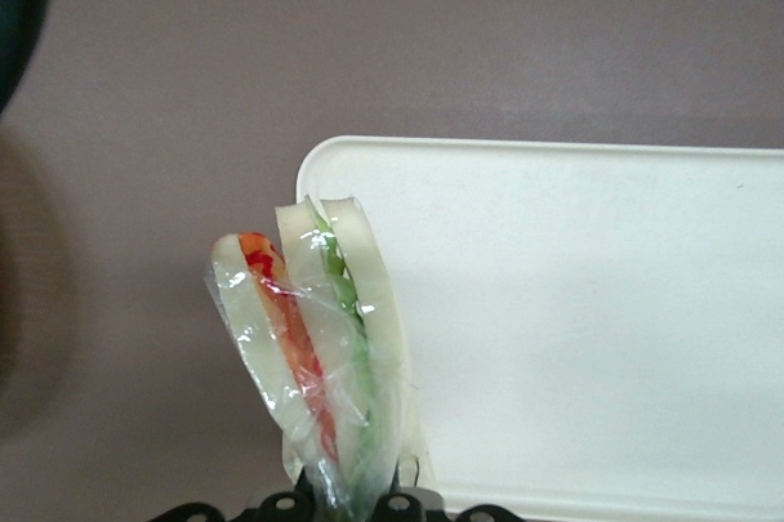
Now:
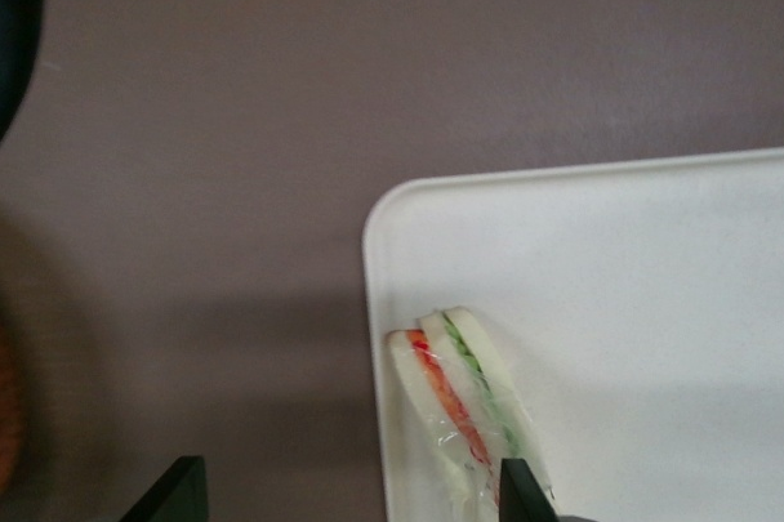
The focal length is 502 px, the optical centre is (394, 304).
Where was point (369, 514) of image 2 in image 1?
hidden
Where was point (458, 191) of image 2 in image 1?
[377, 149]
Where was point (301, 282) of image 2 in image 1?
[244, 211]
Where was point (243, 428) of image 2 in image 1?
[185, 328]
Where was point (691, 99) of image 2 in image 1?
[566, 98]
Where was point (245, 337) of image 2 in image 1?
[194, 251]
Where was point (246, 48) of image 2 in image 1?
[214, 6]
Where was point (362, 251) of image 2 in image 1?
[297, 190]
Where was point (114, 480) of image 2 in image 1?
[71, 363]
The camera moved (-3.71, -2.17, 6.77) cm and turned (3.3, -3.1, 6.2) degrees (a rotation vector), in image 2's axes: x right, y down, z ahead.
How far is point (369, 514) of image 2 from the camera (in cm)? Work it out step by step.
In image 1: hidden, so can't triangulate
Estimated depth ≈ 31.3 cm
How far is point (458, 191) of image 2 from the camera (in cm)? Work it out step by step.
In image 1: (377, 149)
Lens distortion: small
Corrected for the turn = (377, 149) rotated by (-3.3, 3.1, -6.2) degrees = (389, 181)
Disparity in x = 389 − 458 = -69 px
Pixels from centre = 389 − 394 = -5 px
Depth = (focal length × move right − pixels from centre × move ahead) ÷ disparity = (502 × (-3.71) − (-5) × 6.77) ÷ (-69) = (-1862.42 − (-33.85)) ÷ (-69) = -1828.57 ÷ (-69) = 26.5 cm
